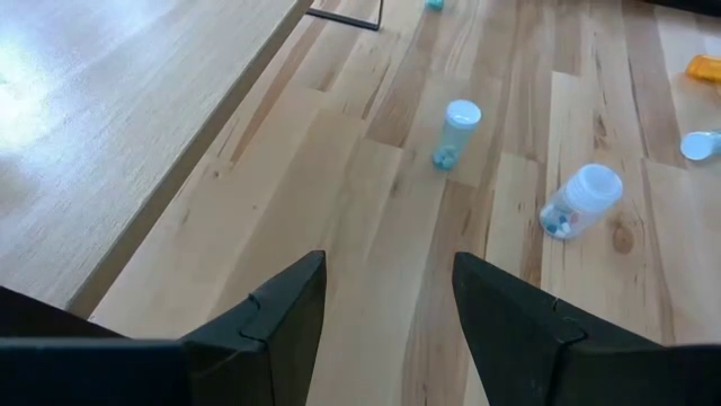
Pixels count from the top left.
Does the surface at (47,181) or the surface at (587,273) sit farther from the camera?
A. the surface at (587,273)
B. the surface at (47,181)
A
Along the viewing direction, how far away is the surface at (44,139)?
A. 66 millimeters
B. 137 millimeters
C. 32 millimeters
B
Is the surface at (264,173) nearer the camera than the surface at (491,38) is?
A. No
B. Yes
B
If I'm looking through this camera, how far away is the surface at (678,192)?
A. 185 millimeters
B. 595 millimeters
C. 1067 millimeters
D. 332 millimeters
D
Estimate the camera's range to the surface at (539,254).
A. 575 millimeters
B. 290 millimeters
B
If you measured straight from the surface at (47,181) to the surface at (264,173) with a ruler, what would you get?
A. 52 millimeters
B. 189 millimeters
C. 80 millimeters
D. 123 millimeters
B
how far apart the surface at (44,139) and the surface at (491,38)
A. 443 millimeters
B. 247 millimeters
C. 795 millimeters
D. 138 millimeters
A
